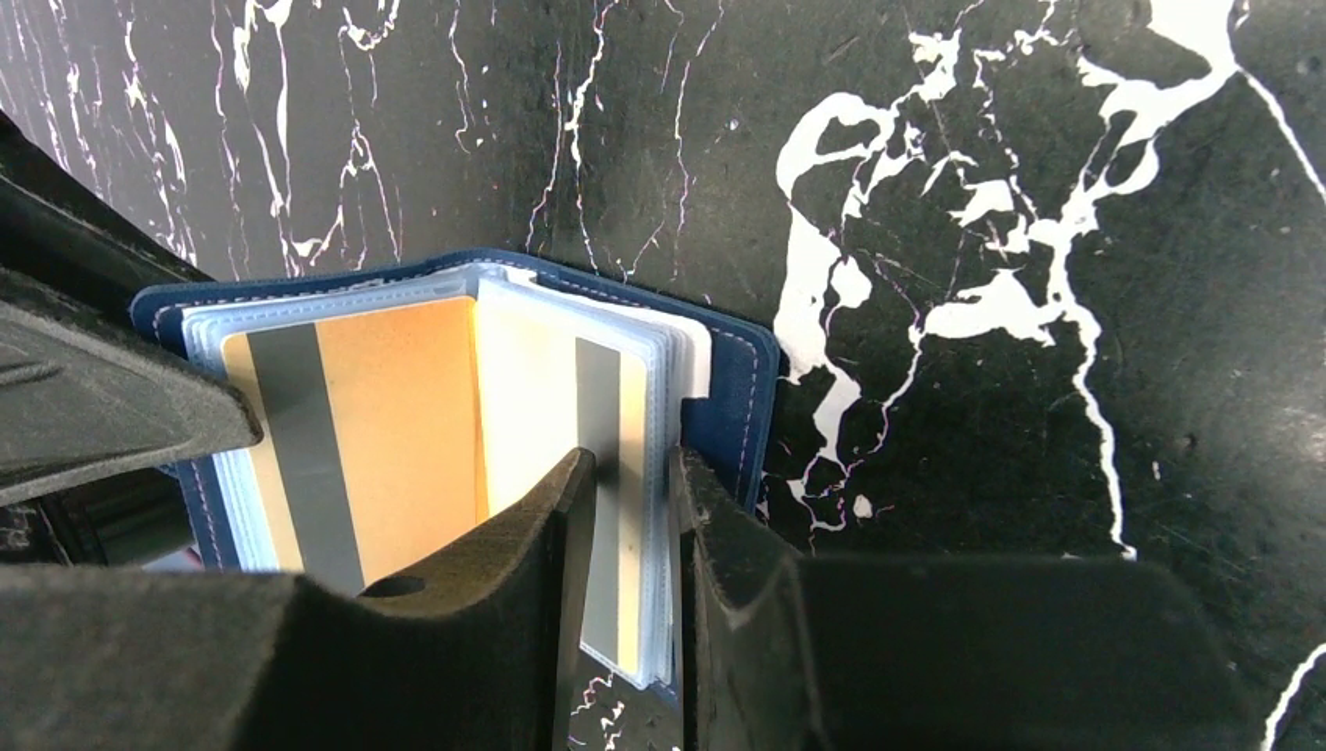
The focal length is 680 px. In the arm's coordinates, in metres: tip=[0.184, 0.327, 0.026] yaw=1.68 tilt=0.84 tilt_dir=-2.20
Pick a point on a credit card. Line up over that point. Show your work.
Credit card: at (532, 376)
Where the gripper would land: (628, 462)
Offset right in the picture ~ -0.025 m
Offset up in the picture ~ 0.016 m
Picture right, in the arm's axes = (cos(yaw), sin(yaw)) = (cos(1.68), sin(1.68)) = (-0.109, 0.994)
Picture up, in the arm's axes = (-sin(yaw), cos(yaw)) = (-0.994, -0.109)
Move = offset right * picture right + offset up * picture up = -0.025 * (-0.109, 0.994) + 0.016 * (-0.994, -0.109) = (-0.013, -0.027) m
New position = tip + move = (0.184, 0.327) + (-0.013, -0.027) = (0.171, 0.300) m
Length of the move = sqrt((-0.013)**2 + (-0.027)**2) = 0.030 m
Lined up to begin with (within 0.02 m)? 0.030 >= 0.02, so no
